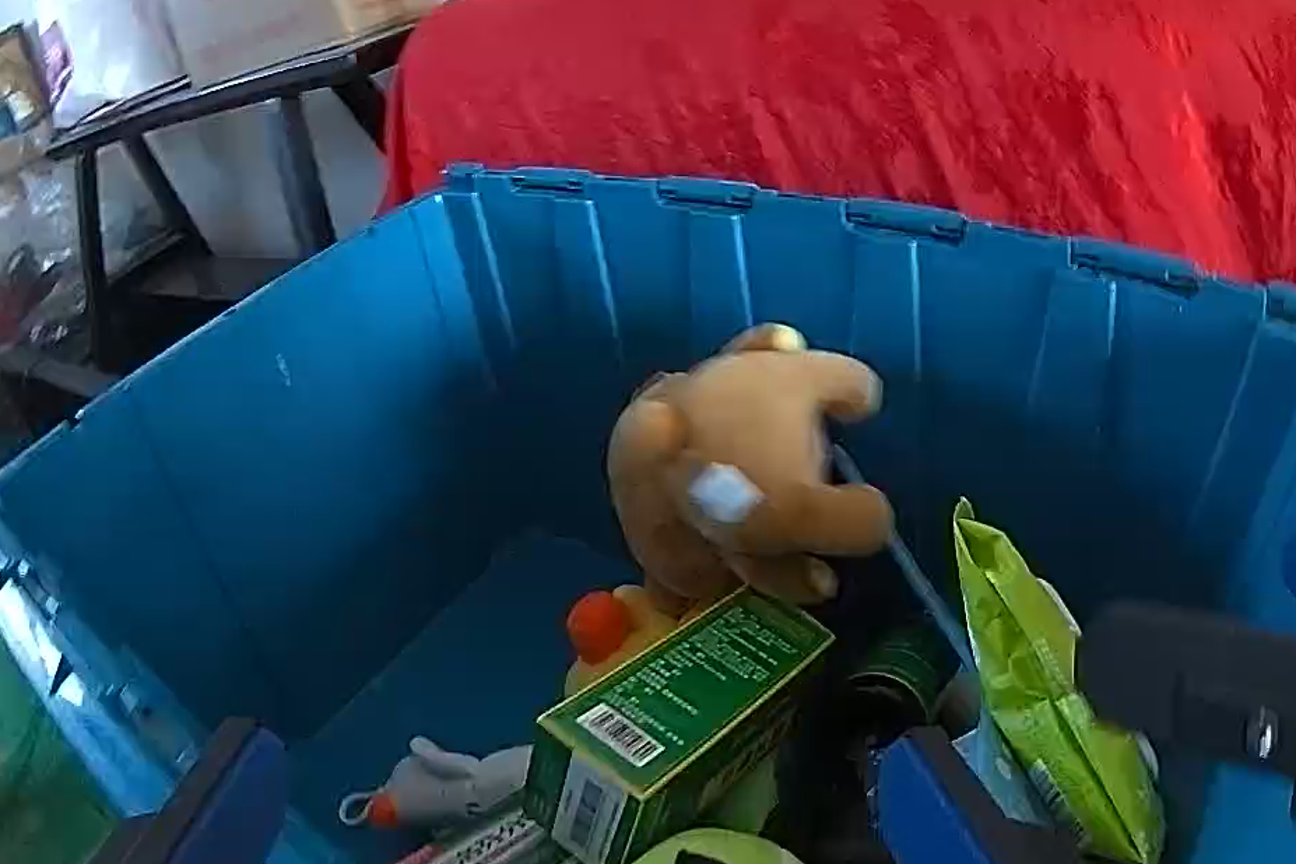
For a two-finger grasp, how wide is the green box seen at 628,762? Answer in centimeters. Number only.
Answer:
6.7
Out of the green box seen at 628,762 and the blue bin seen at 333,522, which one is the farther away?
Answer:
blue bin
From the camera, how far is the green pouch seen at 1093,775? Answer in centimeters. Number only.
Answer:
25.6
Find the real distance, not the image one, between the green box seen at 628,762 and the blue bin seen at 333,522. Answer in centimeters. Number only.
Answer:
32.7
